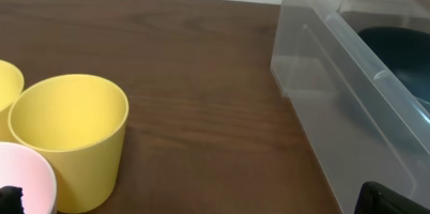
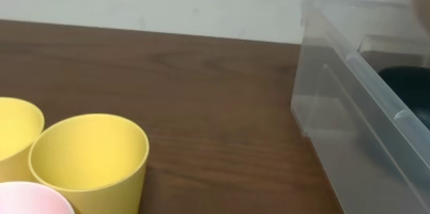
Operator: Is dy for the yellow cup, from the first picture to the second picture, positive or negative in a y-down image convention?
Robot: positive
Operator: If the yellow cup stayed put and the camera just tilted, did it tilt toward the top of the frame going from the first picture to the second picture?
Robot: yes
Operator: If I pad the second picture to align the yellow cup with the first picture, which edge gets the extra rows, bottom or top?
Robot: bottom
